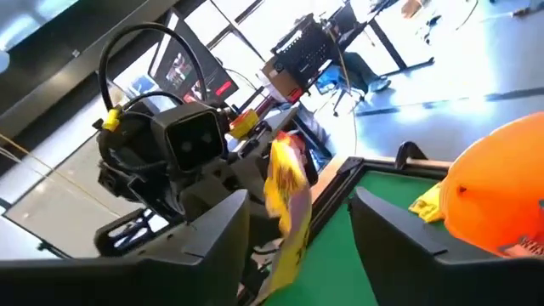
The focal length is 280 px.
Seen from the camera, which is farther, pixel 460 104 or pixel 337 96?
pixel 337 96

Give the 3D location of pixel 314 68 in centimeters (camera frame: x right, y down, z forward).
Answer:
(34.6, -79.1, 257.5)

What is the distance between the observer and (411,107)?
8.588 feet

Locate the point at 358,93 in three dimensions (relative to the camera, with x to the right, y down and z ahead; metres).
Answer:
(1.054, -0.779, 3.576)

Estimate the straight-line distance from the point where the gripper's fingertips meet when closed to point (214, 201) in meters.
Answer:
0.097

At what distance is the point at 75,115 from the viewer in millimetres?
2922

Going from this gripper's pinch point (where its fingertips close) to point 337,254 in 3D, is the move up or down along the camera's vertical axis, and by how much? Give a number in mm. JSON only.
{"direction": "down", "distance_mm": 181}

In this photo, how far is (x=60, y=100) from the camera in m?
2.878

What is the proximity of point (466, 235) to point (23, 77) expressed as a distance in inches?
150.09

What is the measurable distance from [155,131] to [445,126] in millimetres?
2312

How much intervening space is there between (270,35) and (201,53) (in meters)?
2.934

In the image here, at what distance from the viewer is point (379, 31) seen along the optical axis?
10.340ft

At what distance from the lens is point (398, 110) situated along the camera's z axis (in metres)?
2.755

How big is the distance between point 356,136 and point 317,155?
1.543 ft

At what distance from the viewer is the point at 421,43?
349.4 centimetres

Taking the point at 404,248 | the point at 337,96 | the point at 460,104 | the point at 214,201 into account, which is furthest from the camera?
the point at 337,96

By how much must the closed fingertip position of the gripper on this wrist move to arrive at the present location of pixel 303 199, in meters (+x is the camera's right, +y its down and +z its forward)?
(0.002, 0.004, 0.023)

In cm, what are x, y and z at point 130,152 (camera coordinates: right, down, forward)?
(-13.7, 0.0, 25.6)

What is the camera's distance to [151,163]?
264 millimetres

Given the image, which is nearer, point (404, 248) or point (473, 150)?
point (404, 248)

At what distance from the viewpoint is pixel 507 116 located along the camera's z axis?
172.5 cm

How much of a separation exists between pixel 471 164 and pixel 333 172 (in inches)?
18.23

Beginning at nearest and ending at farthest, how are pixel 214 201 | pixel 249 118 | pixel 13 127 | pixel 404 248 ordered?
pixel 404 248, pixel 214 201, pixel 249 118, pixel 13 127

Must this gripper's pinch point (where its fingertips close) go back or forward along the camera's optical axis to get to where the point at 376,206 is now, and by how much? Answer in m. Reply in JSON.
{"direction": "back", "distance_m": 0.024}

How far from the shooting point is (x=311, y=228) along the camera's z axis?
63.8 centimetres

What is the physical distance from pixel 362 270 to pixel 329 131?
3.193 metres

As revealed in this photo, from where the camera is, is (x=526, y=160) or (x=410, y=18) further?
(x=410, y=18)
